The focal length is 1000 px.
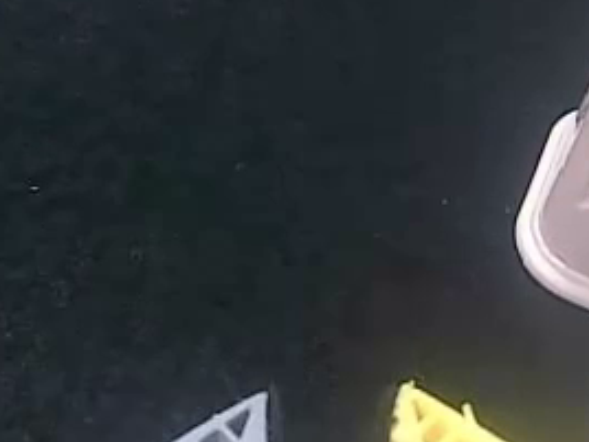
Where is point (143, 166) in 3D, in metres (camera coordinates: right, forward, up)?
(-0.036, 0.243, 0.013)

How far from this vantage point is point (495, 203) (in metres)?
0.252

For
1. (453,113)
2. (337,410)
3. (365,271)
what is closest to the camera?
(337,410)

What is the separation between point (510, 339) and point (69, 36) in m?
0.137

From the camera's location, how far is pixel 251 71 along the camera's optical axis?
0.269 m

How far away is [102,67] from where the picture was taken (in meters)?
0.262

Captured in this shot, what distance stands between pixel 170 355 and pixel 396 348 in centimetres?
4.9

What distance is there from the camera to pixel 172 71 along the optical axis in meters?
0.265

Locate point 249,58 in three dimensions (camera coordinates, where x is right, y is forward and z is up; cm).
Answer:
(-1.2, 27.2, 4.4)

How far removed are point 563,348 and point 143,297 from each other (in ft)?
0.315

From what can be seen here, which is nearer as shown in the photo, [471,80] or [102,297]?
[102,297]

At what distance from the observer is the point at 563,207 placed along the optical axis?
227 mm

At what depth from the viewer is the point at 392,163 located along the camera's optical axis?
0.256 meters

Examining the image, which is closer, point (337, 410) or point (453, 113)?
point (337, 410)

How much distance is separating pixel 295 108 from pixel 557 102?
0.250 ft

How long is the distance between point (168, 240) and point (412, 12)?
0.112 metres

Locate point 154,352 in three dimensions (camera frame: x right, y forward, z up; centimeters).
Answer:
(-2.9, 21.2, -2.8)

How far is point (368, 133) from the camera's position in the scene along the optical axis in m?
0.261

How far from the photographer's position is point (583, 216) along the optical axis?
0.729 ft

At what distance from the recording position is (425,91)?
0.275m

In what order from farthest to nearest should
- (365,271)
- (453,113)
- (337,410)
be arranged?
1. (453,113)
2. (365,271)
3. (337,410)

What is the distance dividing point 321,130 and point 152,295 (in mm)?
67
